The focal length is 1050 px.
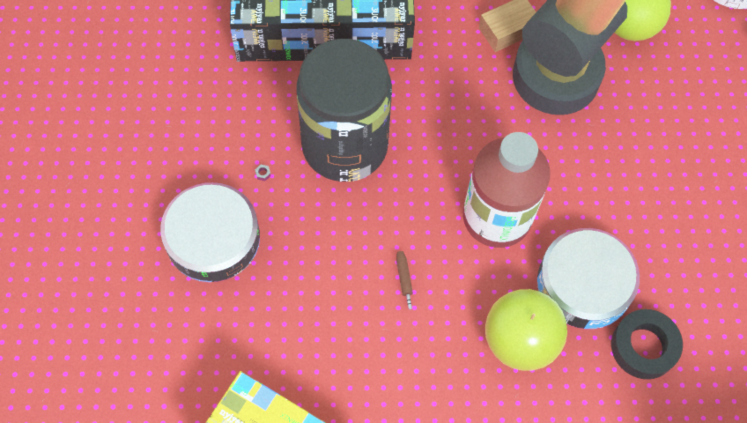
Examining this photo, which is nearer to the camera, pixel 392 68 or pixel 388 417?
pixel 388 417

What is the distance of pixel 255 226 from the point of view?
3.015 ft

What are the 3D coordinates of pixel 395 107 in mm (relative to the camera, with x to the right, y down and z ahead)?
(21, -100, 1006)

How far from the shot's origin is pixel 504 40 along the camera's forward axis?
1.02 metres

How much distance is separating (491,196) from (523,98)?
17.7 centimetres

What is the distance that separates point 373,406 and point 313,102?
0.861 ft

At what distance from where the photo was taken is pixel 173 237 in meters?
0.91

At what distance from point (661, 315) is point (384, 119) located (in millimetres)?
294

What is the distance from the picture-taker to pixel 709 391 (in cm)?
90.2

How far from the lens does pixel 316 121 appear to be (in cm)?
87.5

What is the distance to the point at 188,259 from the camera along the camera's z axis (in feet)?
2.96

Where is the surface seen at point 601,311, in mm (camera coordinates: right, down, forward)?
(194, 85, 892)

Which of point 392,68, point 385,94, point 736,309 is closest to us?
point 385,94

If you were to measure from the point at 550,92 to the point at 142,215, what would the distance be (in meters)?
0.39

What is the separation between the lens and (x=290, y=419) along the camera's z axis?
0.81m

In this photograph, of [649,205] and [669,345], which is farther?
[649,205]

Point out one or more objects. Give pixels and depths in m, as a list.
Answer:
- block (506, 23): 1.018 m
- can (589, 277): 0.904 m

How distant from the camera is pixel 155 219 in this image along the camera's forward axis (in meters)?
0.95
